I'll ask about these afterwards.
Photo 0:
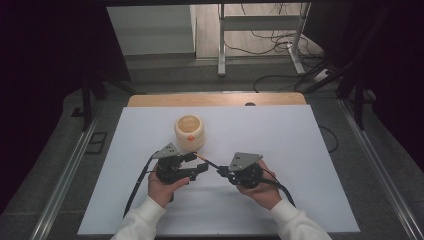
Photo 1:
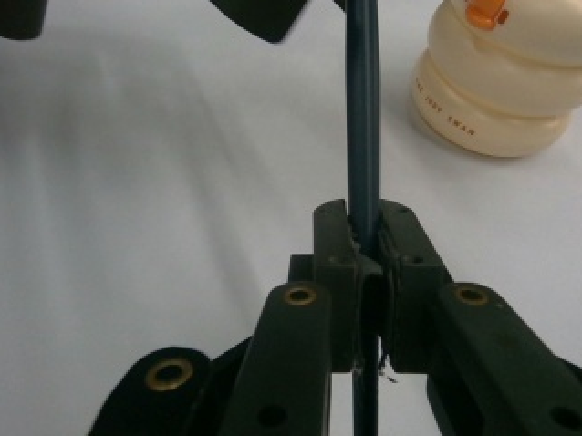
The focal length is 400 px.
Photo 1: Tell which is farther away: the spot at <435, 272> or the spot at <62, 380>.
The spot at <62, 380>
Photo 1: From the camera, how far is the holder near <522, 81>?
18.9cm
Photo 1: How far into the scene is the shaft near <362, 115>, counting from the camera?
7.8cm
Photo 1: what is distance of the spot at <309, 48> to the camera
29.3cm
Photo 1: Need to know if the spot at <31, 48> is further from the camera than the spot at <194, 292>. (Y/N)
Y
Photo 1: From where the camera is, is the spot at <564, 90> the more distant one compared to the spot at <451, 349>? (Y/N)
Y
